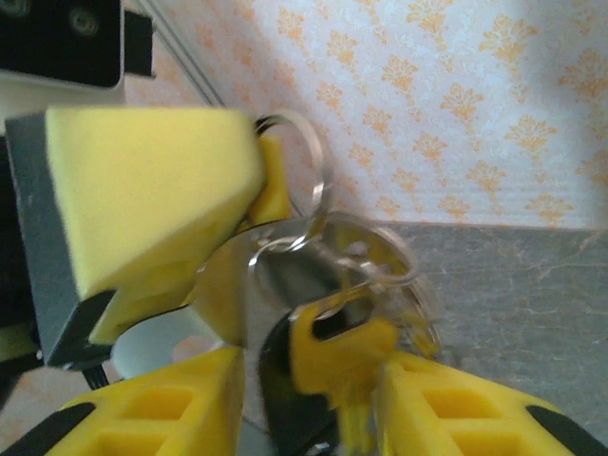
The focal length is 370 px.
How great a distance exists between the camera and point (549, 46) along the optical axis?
1.282 feet

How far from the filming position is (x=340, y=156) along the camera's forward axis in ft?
2.378

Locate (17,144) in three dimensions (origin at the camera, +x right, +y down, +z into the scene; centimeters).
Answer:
(-6.2, -1.7, 7.9)

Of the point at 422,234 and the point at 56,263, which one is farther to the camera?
the point at 422,234

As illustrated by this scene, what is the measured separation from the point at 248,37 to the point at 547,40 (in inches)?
18.03

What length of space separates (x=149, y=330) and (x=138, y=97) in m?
0.746

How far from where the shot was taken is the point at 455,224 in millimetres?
656

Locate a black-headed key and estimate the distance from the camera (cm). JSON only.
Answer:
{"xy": [280, 381], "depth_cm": 7.5}

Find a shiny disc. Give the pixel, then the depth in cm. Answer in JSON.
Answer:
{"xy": [223, 286], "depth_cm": 7.4}

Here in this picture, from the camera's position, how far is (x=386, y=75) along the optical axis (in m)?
0.536

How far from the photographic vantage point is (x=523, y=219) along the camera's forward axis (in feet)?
1.859

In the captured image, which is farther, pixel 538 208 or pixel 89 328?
pixel 538 208

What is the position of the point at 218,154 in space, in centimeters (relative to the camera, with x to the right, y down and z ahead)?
(-1.5, -1.2, 6.2)

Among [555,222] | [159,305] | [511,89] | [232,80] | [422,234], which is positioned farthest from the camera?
[232,80]

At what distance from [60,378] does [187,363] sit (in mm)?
752

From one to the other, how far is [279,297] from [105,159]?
0.039m

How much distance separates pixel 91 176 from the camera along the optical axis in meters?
0.063

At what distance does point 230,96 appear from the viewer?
799 millimetres

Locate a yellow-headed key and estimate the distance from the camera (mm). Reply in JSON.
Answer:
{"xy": [347, 347], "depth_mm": 76}

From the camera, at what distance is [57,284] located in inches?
2.76

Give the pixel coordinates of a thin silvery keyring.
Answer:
[318, 171]
